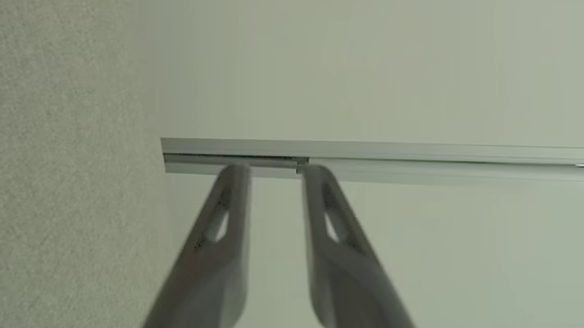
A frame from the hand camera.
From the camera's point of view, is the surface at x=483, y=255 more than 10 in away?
Yes

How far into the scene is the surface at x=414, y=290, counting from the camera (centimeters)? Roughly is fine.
About 87 cm.

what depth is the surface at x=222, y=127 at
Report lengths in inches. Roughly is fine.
Looks like 30 in.

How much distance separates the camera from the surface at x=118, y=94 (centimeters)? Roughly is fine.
Depth: 32 cm.

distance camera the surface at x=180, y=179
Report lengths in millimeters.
I'd estimate 810 mm.

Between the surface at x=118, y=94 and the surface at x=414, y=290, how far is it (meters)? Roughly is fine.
Around 0.69 m.

